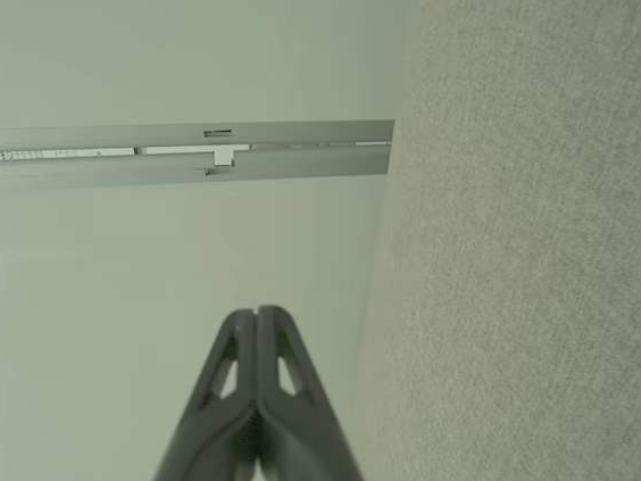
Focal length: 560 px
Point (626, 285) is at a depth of 0.182 m.
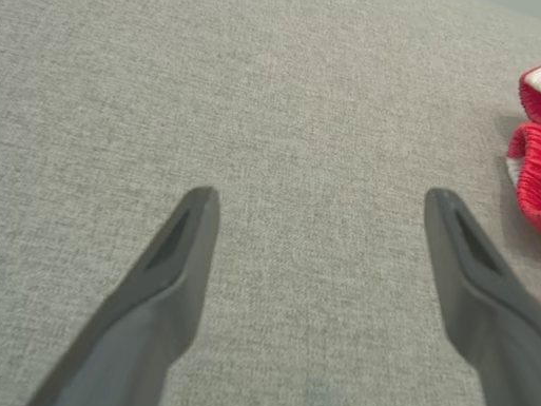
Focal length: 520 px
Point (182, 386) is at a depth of 0.134 m.
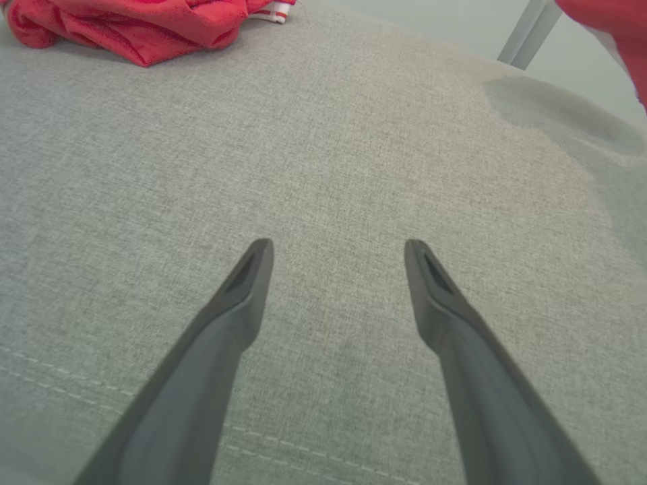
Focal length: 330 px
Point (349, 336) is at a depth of 0.137 m.
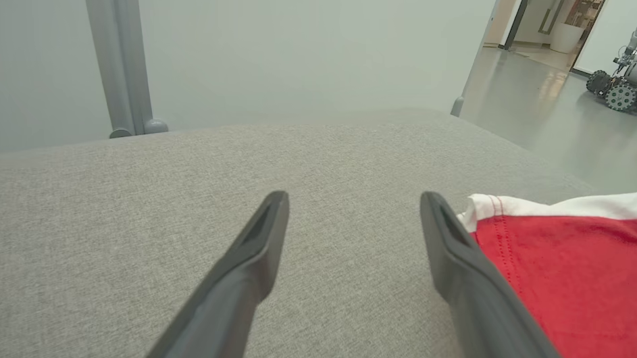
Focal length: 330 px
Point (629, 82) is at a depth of 2.146 m.
